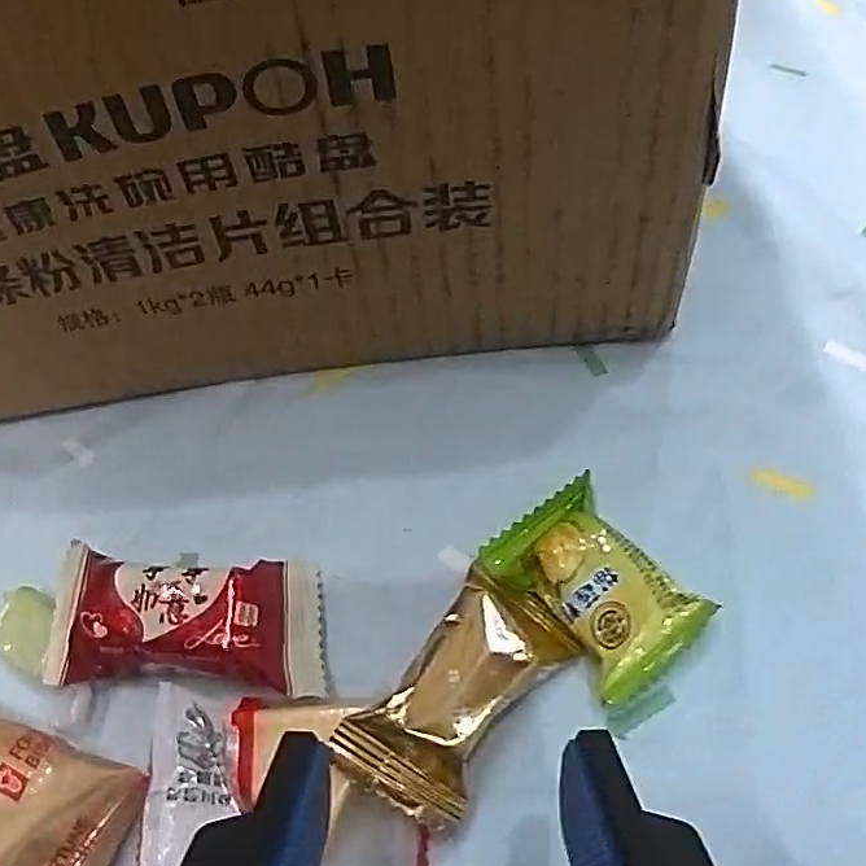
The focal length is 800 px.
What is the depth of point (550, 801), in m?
0.154
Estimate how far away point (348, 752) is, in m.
0.150
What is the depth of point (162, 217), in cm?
14.7
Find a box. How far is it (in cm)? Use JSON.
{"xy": [292, 40], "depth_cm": 11.4}
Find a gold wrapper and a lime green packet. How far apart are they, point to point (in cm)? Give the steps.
Gold wrapper: at (407, 748), depth ≈ 15.0 cm
Lime green packet: at (565, 555), depth ≈ 16.3 cm
Difference across the image ≈ 4.9 cm
Depth difference = 16.3 - 15.0 = 1.3 cm
Straight-line distance = √(difference across the image² + depth difference²) = √(4.9² + 1.3²) = 5.1 cm
